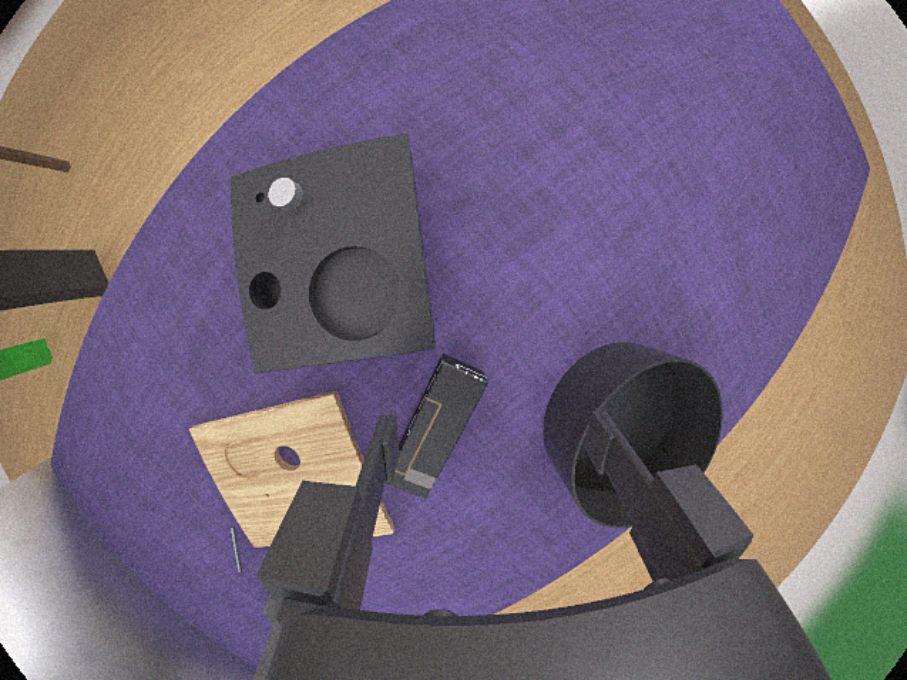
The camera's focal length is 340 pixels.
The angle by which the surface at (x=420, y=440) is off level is 0°.
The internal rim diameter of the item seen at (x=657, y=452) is 12.0 centimetres.
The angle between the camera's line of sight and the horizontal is 79°.
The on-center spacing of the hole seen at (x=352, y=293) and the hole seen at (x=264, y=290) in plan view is 5.0 centimetres.
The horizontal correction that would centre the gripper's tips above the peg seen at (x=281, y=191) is 13.7 centimetres.
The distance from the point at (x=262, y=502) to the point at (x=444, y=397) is 18.6 centimetres.
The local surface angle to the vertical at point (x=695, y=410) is 1°.
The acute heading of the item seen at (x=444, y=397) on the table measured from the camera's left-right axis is 64°.
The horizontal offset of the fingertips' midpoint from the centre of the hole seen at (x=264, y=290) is 12.1 centimetres.
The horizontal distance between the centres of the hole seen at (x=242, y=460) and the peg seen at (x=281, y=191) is 19.7 centimetres.
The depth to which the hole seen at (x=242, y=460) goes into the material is 0.4 centimetres.
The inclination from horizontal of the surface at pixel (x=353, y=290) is 0°.
